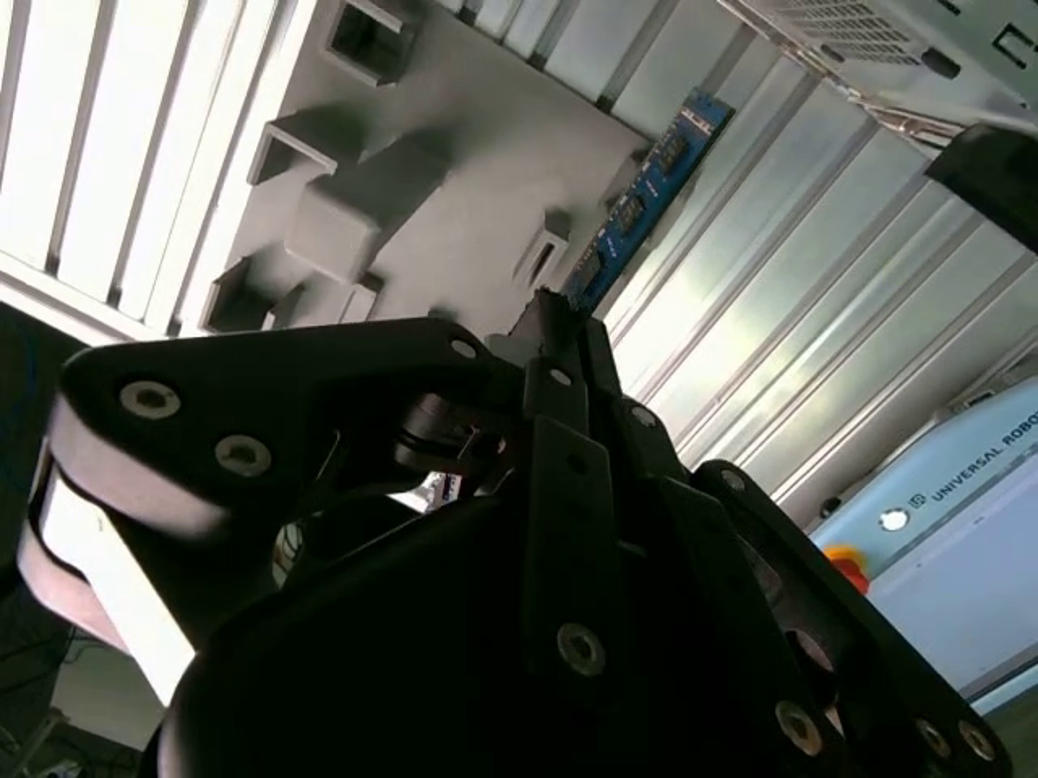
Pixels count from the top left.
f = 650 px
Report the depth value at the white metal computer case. 18.1 cm
